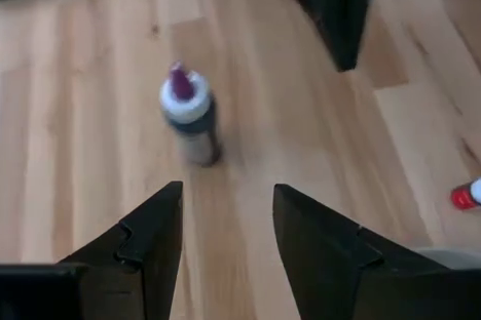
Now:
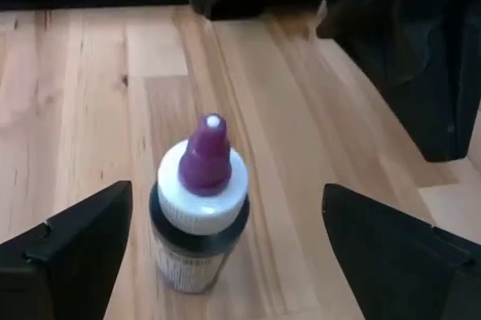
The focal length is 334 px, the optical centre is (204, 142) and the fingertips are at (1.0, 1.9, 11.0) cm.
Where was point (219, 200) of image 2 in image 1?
[190, 104]
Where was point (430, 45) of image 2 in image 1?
out of view
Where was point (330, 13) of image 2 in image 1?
out of view
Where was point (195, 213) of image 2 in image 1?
[181, 112]
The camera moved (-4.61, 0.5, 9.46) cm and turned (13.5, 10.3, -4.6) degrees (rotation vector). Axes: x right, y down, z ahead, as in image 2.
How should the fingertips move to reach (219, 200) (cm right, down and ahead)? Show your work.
Match in image 1: (190, 104)
Lens distortion: small
With the camera's turn undone = (190, 104) rotated by (-13.5, -10.3, 4.6) degrees = (128, 180)
Shift in x = 128 − 219 = -91 px
Pixels from centre = 128 − 204 = -76 px
Depth = (focal length × move right − pixels from centre × move ahead) ÷ shift = (334 × (-4.61) − (-76) × 9.46) ÷ (-91) = (-1539.74 − (-718.96)) ÷ (-91) = -820.78 ÷ (-91) = 9.0 cm
Right of the camera = (x − centre x) × depth ÷ focal length = (219 − 204) × 9.0 ÷ 334 = 0.4 cm
Down from the camera = (y − centre y) × depth ÷ focal length = (200 − 142) × 9.0 ÷ 334 = 1.6 cm
From the fingertips = (right, down, depth) − fingertips = (0.4, 1.6, 9.0) − (1.0, 1.9, 11.0) = (-0.6, -0.3, -2.0) cm
Between the fingers? yes
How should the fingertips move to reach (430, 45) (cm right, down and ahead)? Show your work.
Match in image 1: out of view, so can't triangulate
Depth by eye ≈ 12.7 cm
Right of the camera = (x − centre x) × depth ÷ focal length = (430 − 204) × 12.7 ÷ 334 = 8.6 cm
Down from the camera = (y − centre y) × depth ÷ focal length = (45 − 142) × 12.7 ÷ 334 = -3.7 cm
From the fingertips = (right, down, depth) − fingertips = (8.6, -3.7, 12.7) − (1.0, 1.9, 11.0) = (7.6, -5.6, 1.7) cm
Between the fingers? no
